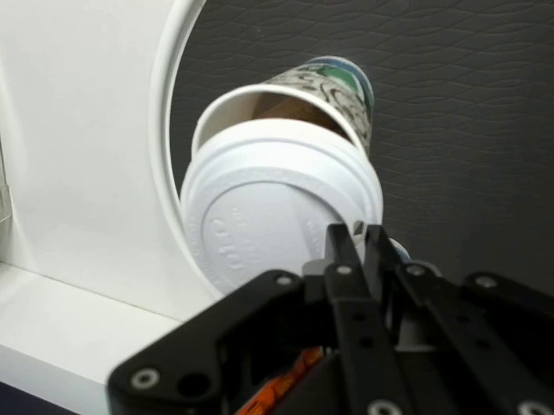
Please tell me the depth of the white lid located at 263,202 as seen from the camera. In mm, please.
164
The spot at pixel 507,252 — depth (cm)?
30.4
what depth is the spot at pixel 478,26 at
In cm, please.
24.1
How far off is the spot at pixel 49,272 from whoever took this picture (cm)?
54.0
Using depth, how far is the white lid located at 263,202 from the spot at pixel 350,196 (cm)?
3.4
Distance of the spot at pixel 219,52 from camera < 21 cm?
no
